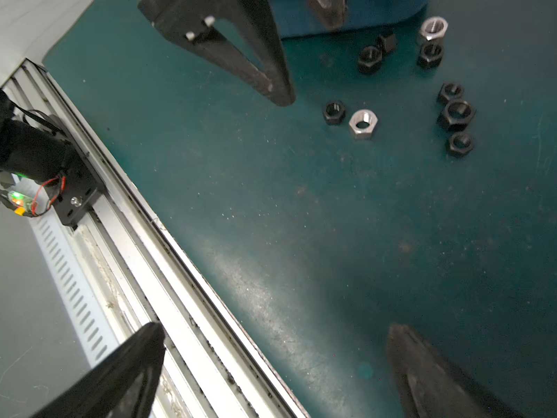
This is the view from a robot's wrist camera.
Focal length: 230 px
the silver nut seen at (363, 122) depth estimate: 24cm
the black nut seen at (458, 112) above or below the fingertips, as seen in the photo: above
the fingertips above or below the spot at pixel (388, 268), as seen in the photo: below
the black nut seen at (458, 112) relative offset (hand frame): right: 17cm / up: 6cm / forward: 17cm
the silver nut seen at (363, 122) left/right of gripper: right
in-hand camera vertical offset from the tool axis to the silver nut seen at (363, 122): up: 5cm
